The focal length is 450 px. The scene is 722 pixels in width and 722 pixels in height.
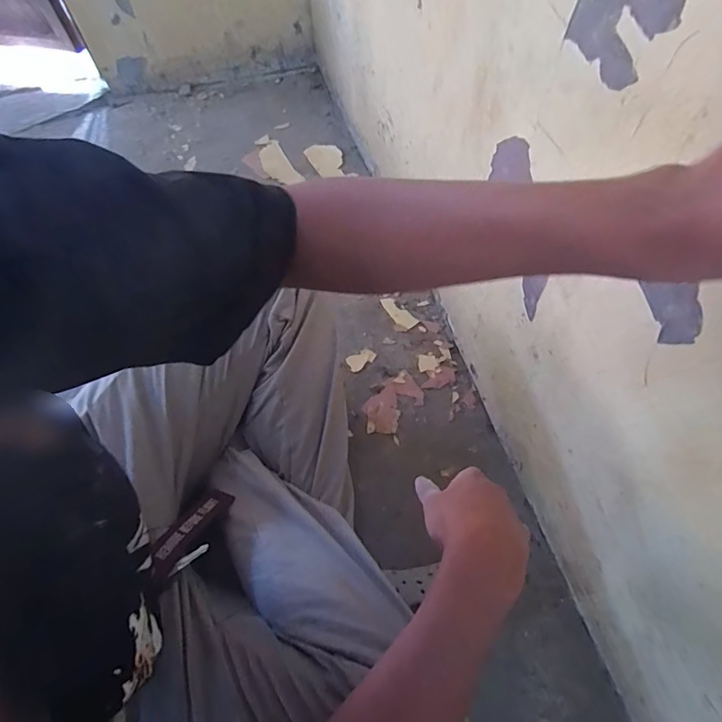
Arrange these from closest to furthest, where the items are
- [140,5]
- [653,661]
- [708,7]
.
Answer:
[708,7]
[653,661]
[140,5]

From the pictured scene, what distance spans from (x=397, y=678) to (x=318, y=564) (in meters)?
0.171

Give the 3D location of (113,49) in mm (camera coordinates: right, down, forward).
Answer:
(-668, -840, 1226)

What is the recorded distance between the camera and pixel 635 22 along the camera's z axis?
29.2cm

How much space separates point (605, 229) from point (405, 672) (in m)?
0.301

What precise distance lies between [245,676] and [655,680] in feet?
1.405

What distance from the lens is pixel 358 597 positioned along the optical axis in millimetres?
442

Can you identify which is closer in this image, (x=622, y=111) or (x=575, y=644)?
(x=622, y=111)

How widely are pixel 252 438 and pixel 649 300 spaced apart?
0.462m

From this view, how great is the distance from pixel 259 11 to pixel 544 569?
1.464 metres

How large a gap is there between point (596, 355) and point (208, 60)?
1369 millimetres

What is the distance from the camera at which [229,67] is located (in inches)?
51.50

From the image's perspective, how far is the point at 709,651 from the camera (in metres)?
0.392

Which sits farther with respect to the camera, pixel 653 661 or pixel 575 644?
pixel 575 644

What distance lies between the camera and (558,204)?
0.233 metres

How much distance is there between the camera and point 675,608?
1.375 ft

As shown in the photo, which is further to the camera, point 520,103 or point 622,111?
point 520,103

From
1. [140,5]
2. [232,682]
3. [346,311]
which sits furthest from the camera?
[140,5]

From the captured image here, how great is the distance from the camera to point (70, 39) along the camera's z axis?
1232mm

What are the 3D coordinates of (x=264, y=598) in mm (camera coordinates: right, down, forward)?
(-98, 240, 460)

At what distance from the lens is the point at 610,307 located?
0.391 metres

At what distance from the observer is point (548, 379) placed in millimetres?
531

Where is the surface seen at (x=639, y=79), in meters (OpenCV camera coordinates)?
(0.185, -0.187, 0.301)
